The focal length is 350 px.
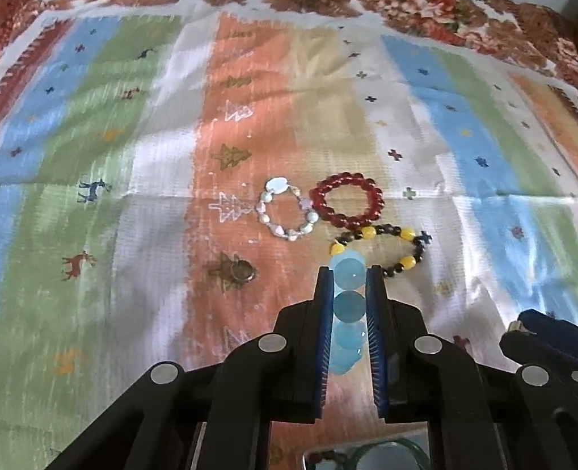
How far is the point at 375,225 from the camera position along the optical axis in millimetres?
337

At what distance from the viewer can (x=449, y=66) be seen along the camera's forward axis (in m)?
0.578

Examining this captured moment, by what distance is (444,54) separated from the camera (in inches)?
23.72

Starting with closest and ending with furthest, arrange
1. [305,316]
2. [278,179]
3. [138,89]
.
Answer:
1. [305,316]
2. [278,179]
3. [138,89]

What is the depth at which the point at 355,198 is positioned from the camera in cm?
35.7

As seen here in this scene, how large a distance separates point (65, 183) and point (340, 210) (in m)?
0.288

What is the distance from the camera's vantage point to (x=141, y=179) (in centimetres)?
32.7

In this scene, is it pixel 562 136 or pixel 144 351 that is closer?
pixel 144 351

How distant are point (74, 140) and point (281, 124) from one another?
0.824 feet

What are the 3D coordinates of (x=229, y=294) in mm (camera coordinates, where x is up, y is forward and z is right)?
(-49, 282, -50)

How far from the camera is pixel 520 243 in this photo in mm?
358

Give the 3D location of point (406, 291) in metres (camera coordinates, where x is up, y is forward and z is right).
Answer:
(-0.054, 0.307, 0.107)

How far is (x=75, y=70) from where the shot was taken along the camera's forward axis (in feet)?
1.311

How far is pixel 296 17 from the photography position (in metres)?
0.567

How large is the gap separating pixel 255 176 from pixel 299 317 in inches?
10.86

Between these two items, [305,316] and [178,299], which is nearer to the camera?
[305,316]

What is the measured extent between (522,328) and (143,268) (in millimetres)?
279
